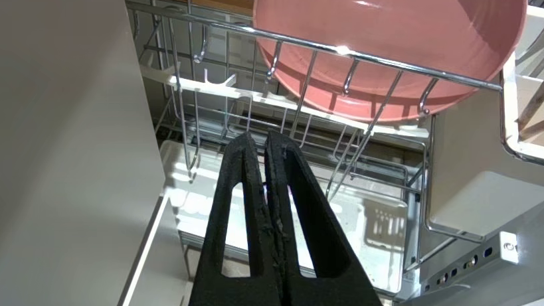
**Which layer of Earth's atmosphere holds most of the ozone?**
The stratosphere

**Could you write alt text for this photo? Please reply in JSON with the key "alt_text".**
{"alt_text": "A black gripper reaches toward a wire rack holding a round pink dish."}

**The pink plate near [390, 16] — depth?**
38.6 centimetres

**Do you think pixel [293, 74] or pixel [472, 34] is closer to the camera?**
Pixel [472, 34]

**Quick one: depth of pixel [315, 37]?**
40.4 centimetres

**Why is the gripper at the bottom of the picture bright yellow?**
The gripper isn't yellow; it is black.

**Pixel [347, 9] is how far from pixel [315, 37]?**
3.6 centimetres

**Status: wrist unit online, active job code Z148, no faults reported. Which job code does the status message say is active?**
The active job code is Z148.

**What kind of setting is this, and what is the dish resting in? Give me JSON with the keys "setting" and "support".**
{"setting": "a dish-drying area", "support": "a metal wire rack"}

